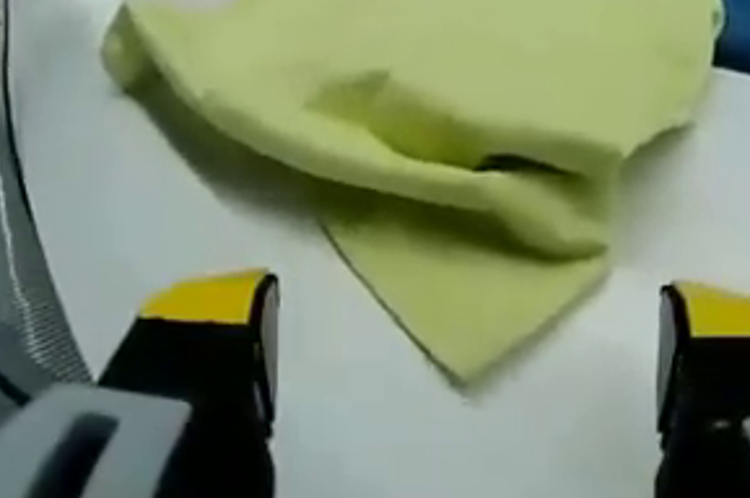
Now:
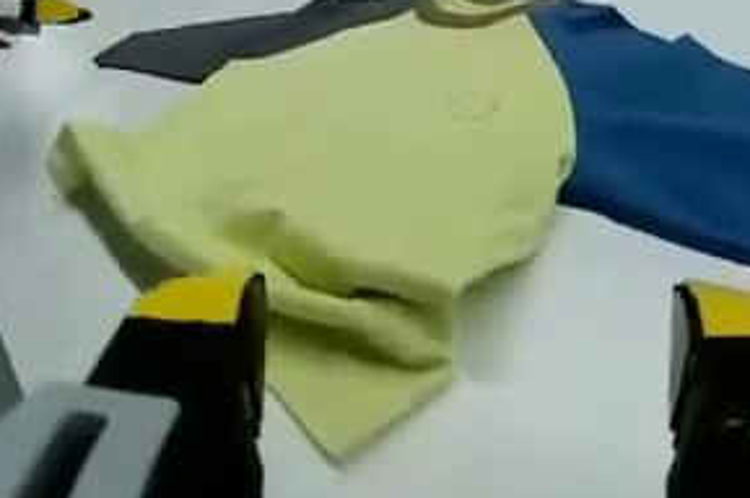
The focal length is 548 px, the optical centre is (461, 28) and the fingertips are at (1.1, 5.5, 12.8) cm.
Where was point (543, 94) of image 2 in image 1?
out of view
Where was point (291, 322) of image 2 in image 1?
[409, 206]
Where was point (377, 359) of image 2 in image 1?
[516, 249]
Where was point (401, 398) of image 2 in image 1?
[546, 298]
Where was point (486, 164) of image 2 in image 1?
[625, 21]
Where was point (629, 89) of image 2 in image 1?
out of view
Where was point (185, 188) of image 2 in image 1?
[264, 58]
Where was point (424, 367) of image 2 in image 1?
[574, 257]
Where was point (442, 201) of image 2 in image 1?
[577, 60]
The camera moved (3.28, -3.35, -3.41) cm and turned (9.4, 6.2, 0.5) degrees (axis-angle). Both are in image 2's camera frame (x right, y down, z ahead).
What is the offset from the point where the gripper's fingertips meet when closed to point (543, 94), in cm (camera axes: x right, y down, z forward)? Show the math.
In image 1: out of view, so can't triangulate
Estimated depth ≈ 31.7 cm
Right of the camera = (x - centre x) × depth / focal length = (543 - 461) × 31.7 / 548 = 4.7 cm
Down from the camera = (y - centre y) × depth / focal length = (94 - 28) × 31.7 / 548 = 3.8 cm
Offset = (right, down, depth) - fingertips = (4.7, 3.8, 31.7) - (1.1, 5.5, 12.8) = (3.6, -1.7, 18.9) cm
Between the fingers? no
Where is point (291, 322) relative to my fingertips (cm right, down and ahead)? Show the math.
In image 1: (409, 206)
Lens distortion: too large to triangulate
Estimated depth ≈ 20.3 cm
Right of the camera ≈ -7.3 cm
Down from the camera ≈ 12.6 cm
Offset = (right, down, depth) - fingertips = (-7.3, 12.6, 20.3) - (1.1, 5.5, 12.8) = (-8.4, 7.1, 7.5) cm
Between the fingers? no
